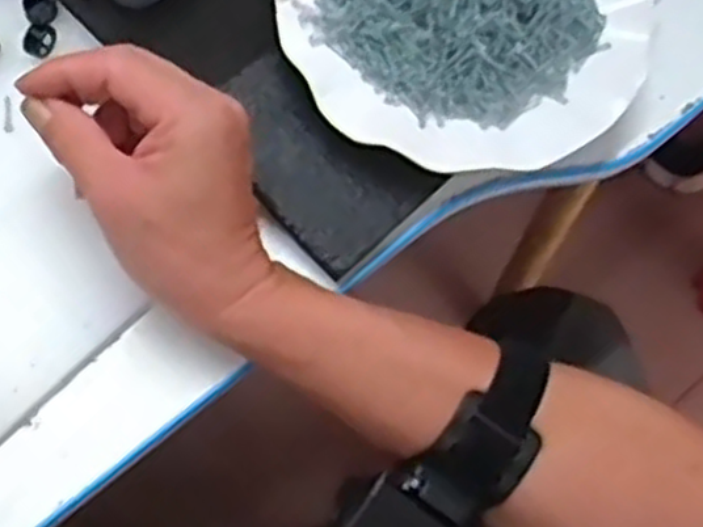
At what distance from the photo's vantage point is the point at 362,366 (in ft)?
1.327

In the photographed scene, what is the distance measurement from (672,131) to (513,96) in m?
0.099

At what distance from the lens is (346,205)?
0.458m

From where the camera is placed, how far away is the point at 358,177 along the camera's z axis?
1.510ft

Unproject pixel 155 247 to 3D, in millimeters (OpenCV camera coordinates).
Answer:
(-81, -7, 384)

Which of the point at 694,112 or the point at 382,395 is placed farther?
the point at 694,112

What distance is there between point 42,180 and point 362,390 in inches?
7.18

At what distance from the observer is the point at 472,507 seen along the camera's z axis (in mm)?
408

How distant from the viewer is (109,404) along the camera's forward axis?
1.415 ft

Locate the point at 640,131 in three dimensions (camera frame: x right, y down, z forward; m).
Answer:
(0.149, -0.070, 0.519)

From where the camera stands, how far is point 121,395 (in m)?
0.433

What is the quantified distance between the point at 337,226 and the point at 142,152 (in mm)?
112

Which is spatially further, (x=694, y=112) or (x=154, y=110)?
(x=694, y=112)

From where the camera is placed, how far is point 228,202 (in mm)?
389

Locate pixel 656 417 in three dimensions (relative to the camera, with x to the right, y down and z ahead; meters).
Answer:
(0.120, 0.061, 0.406)

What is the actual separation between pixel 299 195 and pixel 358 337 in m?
0.086

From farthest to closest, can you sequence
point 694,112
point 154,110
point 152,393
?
point 694,112 → point 152,393 → point 154,110

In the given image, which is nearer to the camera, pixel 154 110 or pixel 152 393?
pixel 154 110

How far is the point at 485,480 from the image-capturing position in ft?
1.331

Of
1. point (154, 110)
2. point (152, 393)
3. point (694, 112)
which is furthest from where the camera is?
point (694, 112)

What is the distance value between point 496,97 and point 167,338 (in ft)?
0.645

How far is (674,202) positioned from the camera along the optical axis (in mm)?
1227

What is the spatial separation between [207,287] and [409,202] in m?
0.116
